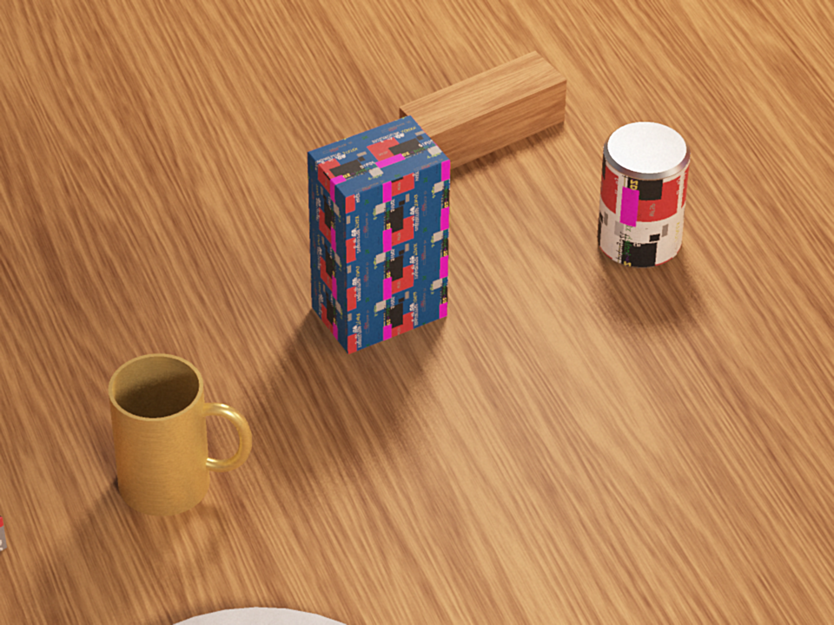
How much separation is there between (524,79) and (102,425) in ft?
1.736

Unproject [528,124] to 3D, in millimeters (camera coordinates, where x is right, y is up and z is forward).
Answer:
(102, 172, 2461)

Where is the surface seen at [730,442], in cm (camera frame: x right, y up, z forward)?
(25.5, -10.6, 219.5)

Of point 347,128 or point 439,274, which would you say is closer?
point 439,274

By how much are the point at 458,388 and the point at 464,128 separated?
0.943 ft

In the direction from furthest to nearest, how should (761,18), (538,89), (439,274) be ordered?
(761,18), (538,89), (439,274)

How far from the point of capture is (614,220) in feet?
7.591

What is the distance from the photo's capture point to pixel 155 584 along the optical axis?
2083mm

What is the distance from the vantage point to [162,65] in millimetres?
2542

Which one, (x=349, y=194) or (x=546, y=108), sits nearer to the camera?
(x=349, y=194)

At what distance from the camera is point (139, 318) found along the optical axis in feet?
7.532

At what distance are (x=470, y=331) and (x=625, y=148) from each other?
203 mm

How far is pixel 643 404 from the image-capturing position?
2226mm

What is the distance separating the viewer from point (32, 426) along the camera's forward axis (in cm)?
220.3

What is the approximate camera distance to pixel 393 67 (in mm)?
2543

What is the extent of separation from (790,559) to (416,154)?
0.441 m

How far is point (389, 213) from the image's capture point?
2.181 metres
